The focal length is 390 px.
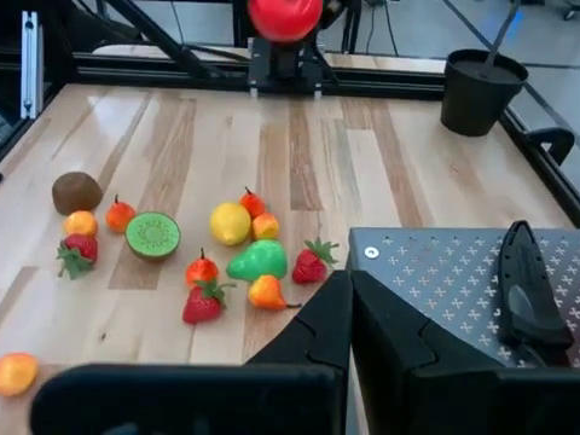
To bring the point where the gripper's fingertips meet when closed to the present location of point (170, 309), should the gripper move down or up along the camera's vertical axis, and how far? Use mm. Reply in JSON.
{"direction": "down", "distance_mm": 67}

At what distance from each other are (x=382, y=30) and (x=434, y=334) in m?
3.773

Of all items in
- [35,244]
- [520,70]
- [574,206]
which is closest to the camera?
[35,244]

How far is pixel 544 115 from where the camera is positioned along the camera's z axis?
8.173ft

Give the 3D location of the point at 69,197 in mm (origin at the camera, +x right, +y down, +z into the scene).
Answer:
(-240, -22, 441)

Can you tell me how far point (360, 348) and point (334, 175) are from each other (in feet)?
1.476

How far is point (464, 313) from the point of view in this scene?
8.65 inches

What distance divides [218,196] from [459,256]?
311 millimetres

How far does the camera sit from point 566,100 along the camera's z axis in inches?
104.44

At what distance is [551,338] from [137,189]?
0.445m

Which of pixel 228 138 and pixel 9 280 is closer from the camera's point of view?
pixel 9 280

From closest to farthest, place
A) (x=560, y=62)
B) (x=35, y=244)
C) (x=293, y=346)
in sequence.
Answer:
(x=293, y=346) < (x=35, y=244) < (x=560, y=62)

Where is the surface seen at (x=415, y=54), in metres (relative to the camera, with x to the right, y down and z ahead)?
(0.998, -1.295, 3.059)

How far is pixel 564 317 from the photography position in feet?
0.723

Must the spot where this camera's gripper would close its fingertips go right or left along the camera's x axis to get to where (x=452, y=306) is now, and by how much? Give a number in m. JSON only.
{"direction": "right", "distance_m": 0.078}

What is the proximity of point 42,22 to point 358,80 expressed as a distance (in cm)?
50.2

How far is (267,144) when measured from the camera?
0.567m

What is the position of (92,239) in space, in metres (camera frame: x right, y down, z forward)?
(-0.196, 0.022, 0.400)

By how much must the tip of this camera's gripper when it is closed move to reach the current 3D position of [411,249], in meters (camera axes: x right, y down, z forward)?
(0.063, 0.002, 0.144)

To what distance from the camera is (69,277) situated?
392 mm

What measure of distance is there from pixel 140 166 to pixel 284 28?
0.307 meters

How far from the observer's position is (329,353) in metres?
0.061

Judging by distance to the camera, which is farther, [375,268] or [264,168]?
[264,168]

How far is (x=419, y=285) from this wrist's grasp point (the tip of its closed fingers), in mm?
140

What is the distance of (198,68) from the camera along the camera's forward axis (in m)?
0.655

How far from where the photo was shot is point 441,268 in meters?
0.242

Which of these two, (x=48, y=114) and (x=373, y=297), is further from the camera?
(x=48, y=114)
